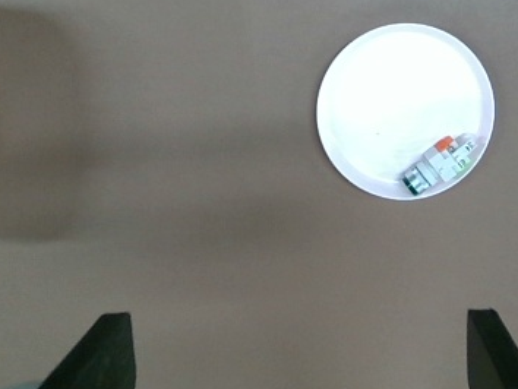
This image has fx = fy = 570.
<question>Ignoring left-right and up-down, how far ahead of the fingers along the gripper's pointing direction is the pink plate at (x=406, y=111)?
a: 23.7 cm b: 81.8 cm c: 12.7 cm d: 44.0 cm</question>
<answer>d</answer>
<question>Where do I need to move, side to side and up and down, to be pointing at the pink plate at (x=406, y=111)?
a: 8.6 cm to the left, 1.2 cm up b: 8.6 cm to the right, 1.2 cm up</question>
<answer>b</answer>
